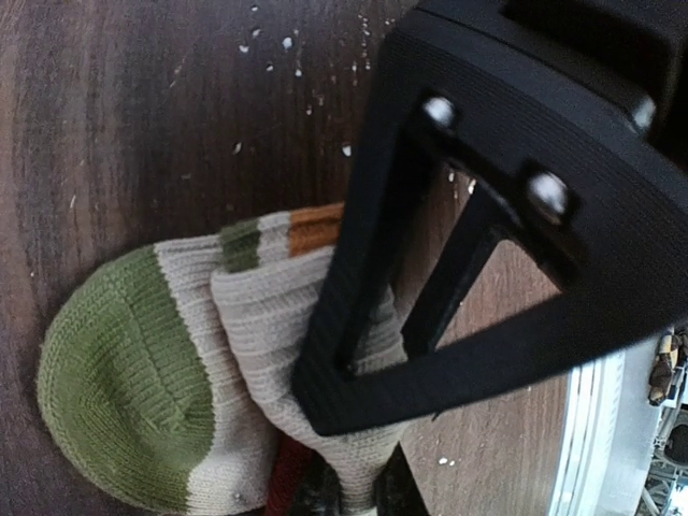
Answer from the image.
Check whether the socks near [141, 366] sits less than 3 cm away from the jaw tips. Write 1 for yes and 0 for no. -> 0
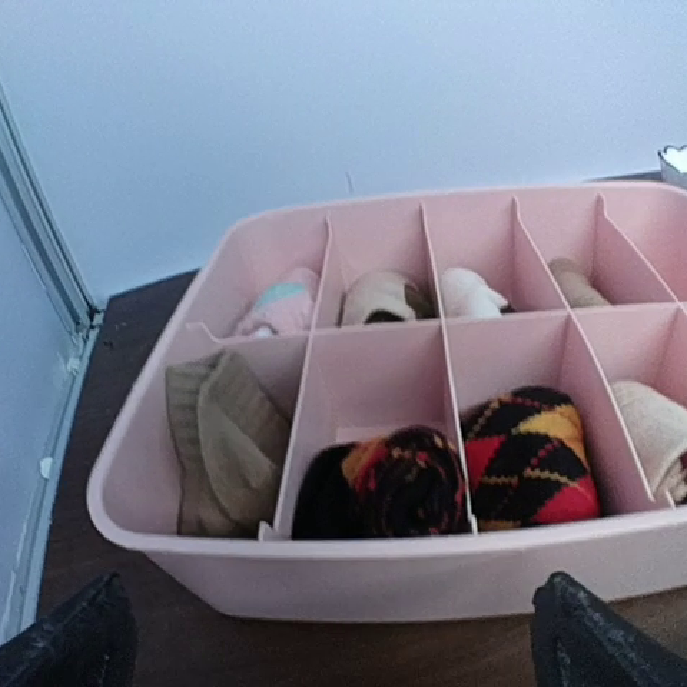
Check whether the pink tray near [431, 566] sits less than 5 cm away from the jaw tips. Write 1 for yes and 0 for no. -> 1
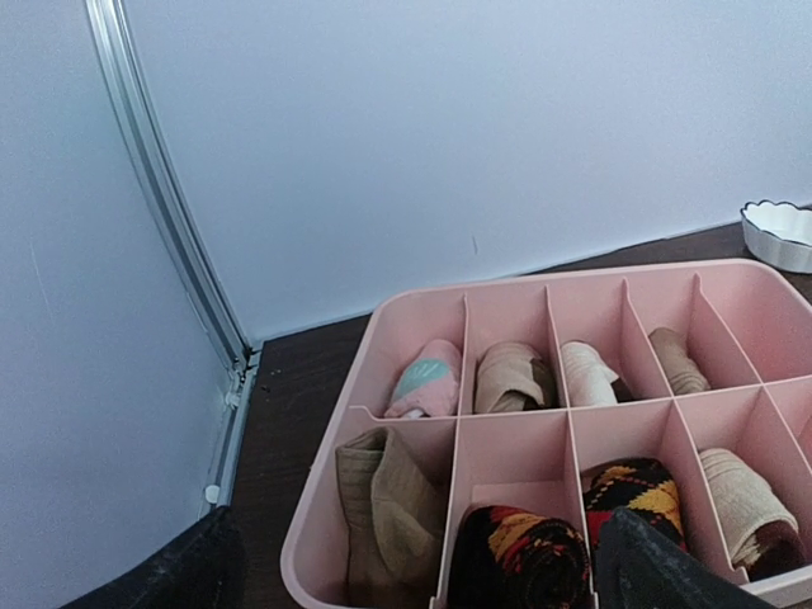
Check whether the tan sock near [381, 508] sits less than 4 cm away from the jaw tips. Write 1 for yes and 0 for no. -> 0
